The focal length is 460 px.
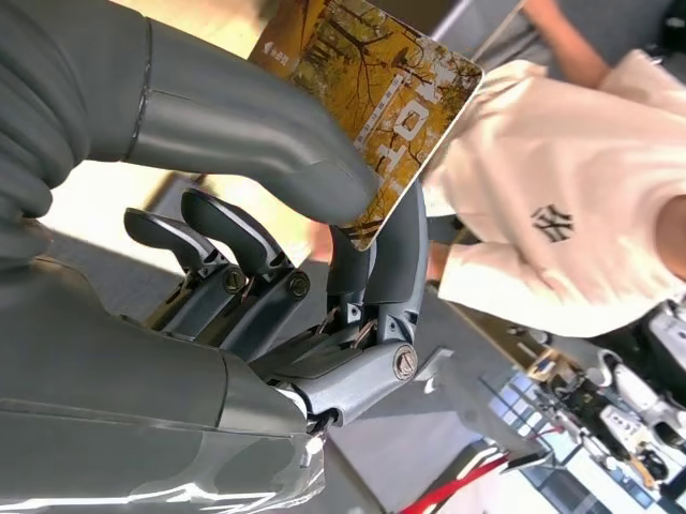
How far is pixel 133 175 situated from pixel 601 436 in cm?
372.6

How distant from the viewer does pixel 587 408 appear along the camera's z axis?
328.6cm

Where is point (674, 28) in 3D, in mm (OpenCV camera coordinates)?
(1867, -1291, 2480)

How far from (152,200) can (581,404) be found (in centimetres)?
367.2

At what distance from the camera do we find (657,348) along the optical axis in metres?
1.521

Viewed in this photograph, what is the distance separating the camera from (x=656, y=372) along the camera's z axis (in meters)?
1.514

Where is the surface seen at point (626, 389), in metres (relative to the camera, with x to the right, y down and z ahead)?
(0.945, 0.441, 1.468)

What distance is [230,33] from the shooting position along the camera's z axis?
1.239 feet

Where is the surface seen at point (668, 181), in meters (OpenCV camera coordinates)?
(0.488, -0.114, 0.660)

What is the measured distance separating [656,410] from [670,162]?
111.0cm

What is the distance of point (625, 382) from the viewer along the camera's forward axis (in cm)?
147.4

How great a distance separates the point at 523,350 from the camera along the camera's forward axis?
2.181 meters

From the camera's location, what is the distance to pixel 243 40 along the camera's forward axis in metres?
0.387

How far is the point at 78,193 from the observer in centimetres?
38.3

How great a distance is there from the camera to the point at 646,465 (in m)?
3.067
